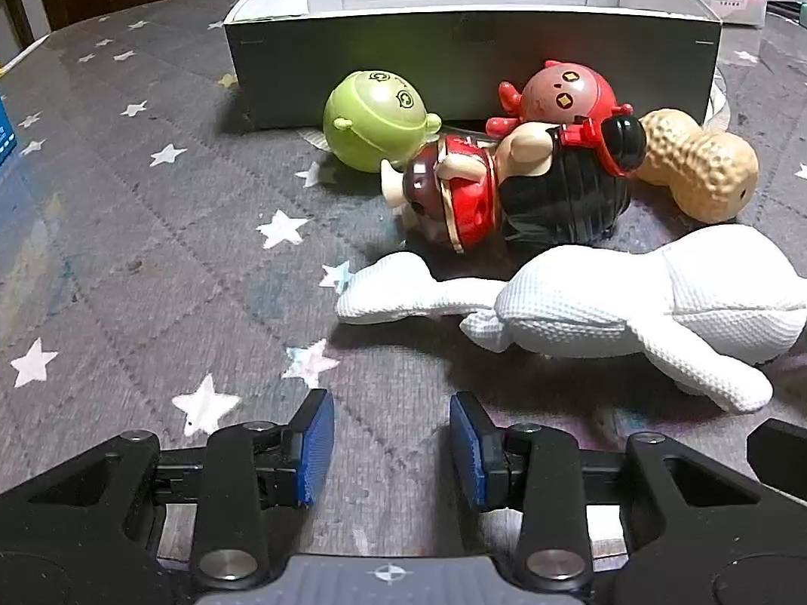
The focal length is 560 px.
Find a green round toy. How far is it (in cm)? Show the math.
Position in the image: (373, 120)
Edge pixels: (338, 158), (411, 85)
Apparent span = √((411 - 338)² + (158 - 85)²) = 103 px
Real span ≈ 4.8 cm
Distance from the camera = focal length × real span / apparent span = 560 × 4.8 / 103 = 26.1 cm
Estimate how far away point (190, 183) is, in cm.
29.5
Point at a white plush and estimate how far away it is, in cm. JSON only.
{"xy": [713, 304], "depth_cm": 14.2}
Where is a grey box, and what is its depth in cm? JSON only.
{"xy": [461, 18], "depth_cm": 26.9}
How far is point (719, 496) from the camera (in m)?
0.072
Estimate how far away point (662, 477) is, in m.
0.076
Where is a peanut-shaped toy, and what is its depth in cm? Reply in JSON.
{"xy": [709, 171], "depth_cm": 20.9}
